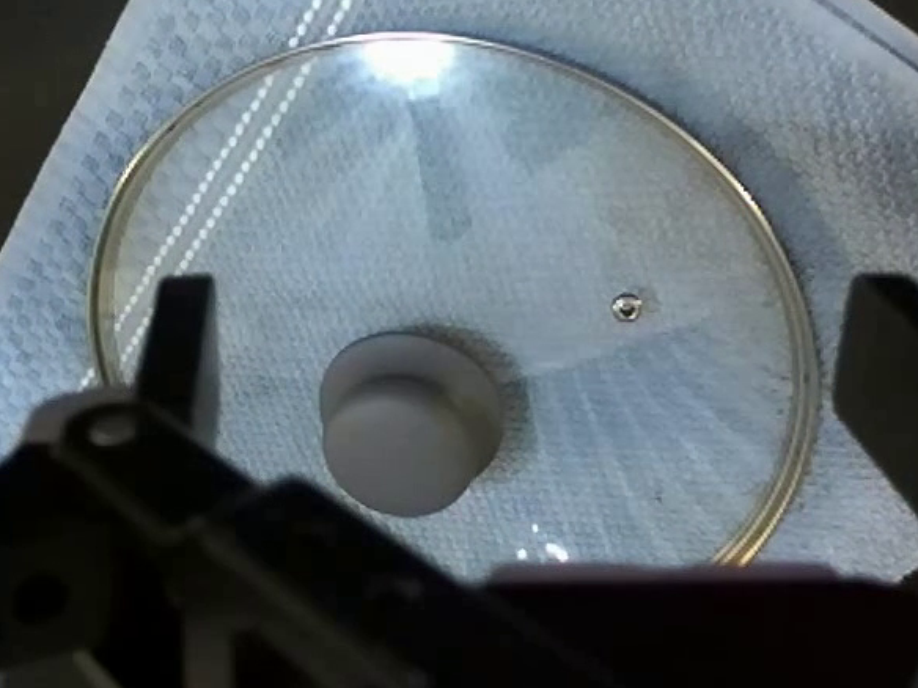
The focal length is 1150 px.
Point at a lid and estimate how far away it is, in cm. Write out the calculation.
Position in the image: (517, 335)
Endpoints: (147, 144), (808, 459)
Apparent size = sqrt((808 - 147)**2 + (459 - 144)**2) = 732 px
Real size ~ 25.7 cm
Distance = focal length * real size / apparent size = 1150 * 25.7 / 732 = 40.4 cm
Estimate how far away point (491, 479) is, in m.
0.441
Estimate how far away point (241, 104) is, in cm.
40.4
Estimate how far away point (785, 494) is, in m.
0.405
